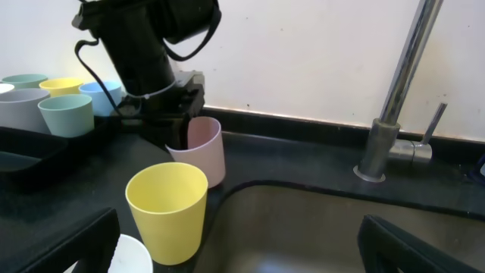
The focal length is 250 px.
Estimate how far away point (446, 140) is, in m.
0.422
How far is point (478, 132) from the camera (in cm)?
42.6
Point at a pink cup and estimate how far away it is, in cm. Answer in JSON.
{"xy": [202, 155], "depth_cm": 30.6}
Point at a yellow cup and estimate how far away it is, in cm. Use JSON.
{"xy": [165, 192], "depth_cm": 26.8}
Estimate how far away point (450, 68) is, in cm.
39.6
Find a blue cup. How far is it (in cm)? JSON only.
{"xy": [114, 84], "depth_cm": 50.7}
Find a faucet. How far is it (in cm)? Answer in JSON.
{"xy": [384, 147], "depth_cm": 35.1}
